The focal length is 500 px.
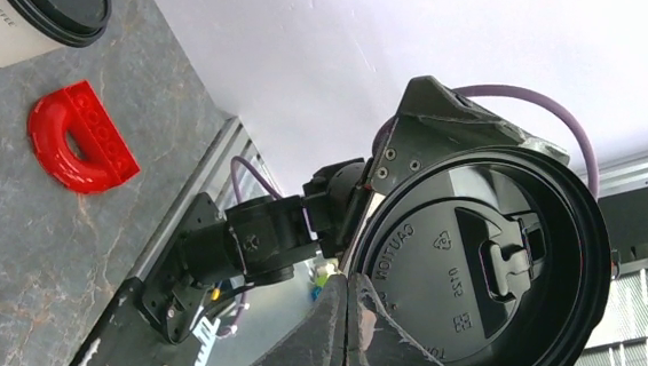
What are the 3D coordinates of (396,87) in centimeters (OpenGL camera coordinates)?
(11.0, 14.3, -75.2)

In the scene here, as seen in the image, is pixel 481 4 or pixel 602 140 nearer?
pixel 481 4

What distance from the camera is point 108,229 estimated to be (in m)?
0.472

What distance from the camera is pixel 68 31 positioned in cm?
34.0

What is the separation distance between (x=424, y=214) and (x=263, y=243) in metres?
0.350

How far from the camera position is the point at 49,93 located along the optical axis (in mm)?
461

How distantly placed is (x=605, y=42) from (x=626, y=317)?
4.446 metres

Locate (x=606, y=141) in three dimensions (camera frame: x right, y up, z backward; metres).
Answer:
(0.444, 0.066, -0.757)

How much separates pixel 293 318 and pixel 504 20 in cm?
53.7

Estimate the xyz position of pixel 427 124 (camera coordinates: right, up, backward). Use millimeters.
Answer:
(47, 26, -222)

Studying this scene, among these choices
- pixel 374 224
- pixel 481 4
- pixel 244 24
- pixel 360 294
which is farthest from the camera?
pixel 244 24

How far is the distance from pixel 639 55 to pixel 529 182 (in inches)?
26.60

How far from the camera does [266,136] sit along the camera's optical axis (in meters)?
0.822

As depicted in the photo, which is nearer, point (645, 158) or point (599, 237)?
point (599, 237)

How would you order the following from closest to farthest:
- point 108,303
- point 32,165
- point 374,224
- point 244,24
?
point 374,224
point 32,165
point 108,303
point 244,24

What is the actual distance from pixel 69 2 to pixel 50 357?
0.832ft

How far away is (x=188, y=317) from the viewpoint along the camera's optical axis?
1.709ft

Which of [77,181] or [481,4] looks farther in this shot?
[481,4]

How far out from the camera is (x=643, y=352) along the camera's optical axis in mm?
3951

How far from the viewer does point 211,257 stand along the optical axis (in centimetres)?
52.5

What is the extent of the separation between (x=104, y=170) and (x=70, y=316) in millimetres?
136

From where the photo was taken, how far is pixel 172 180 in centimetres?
59.1

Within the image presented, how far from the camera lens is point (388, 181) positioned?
0.243 m
